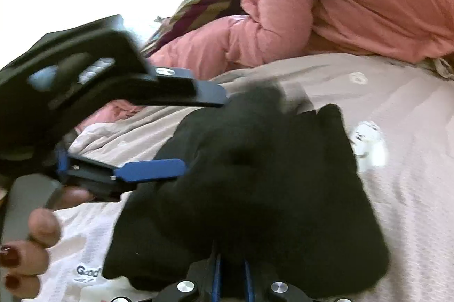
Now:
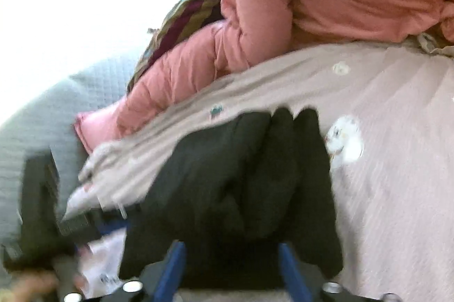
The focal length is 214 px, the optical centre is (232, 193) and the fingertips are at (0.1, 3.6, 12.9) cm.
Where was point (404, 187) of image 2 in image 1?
[432, 197]
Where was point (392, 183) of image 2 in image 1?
[421, 192]
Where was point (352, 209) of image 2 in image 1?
[385, 214]
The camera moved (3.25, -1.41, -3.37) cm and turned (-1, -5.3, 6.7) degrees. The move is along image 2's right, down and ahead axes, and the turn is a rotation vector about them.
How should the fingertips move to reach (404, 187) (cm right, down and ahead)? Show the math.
Match in image 1: (432, 197)
Lens distortion: too large to triangulate
Depth by eye ≈ 13.6 cm
Right of the camera ≈ 14.4 cm
Down from the camera ≈ -0.4 cm
From the fingertips = (right, down, depth) - fingertips = (14.4, -0.4, 13.6) - (0.1, 3.6, 12.9) = (14.3, -4.0, 0.7) cm
Between the fingers? no
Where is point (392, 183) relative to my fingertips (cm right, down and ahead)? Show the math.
Match in image 1: (421, 192)
Lens distortion: too large to triangulate
Depth by eye ≈ 14.6 cm
Right of the camera ≈ 13.8 cm
Down from the camera ≈ -0.8 cm
From the fingertips = (right, down, depth) - fingertips = (13.8, -0.8, 14.6) - (0.1, 3.6, 12.9) = (13.7, -4.4, 1.7) cm
Between the fingers? no
